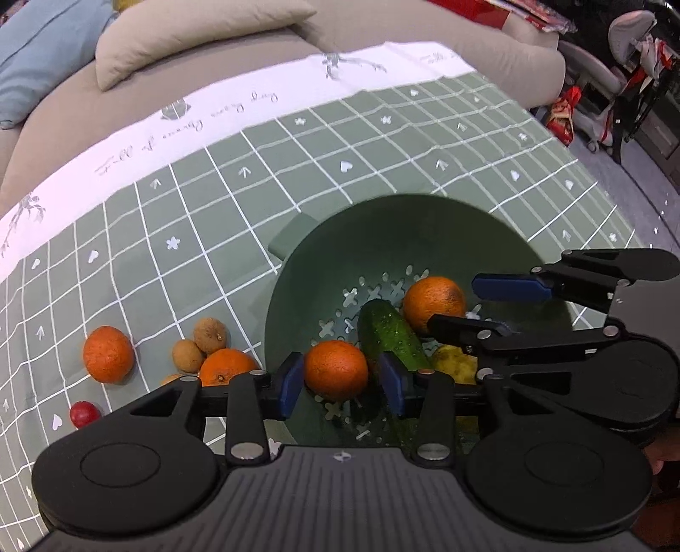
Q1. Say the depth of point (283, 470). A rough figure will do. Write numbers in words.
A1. Five centimetres

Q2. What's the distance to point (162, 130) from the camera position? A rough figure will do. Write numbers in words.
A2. Thirty-four centimetres

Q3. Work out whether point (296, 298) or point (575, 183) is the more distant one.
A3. Point (575, 183)

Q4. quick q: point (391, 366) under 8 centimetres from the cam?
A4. No

